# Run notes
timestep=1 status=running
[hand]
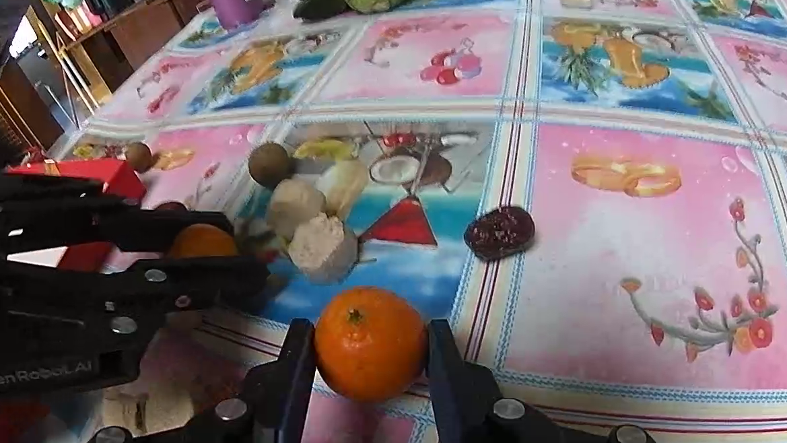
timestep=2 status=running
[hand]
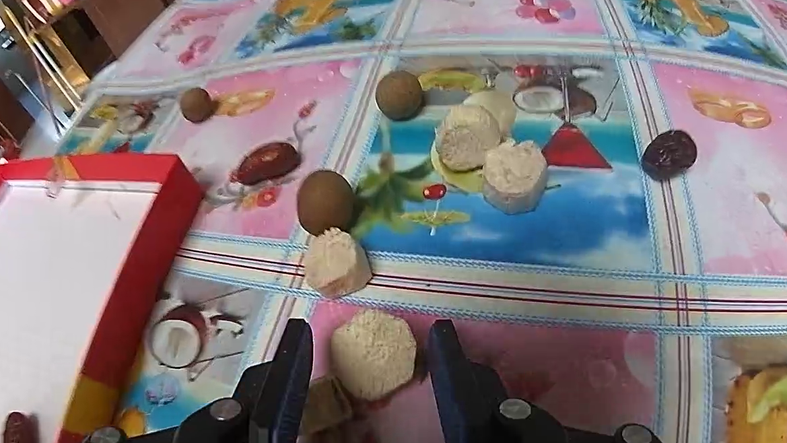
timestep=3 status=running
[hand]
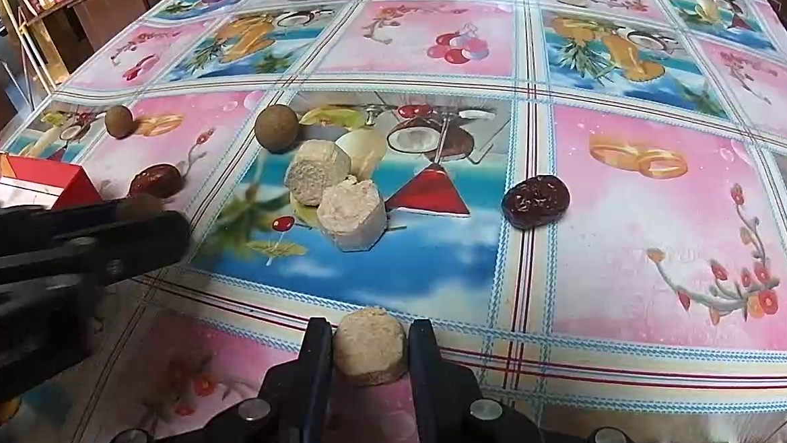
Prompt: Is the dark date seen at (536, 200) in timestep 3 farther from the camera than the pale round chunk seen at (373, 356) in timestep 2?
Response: yes

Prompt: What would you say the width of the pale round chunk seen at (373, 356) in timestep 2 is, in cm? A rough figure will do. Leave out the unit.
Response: 3

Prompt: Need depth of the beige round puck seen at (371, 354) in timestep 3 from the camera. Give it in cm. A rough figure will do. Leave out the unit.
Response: 11

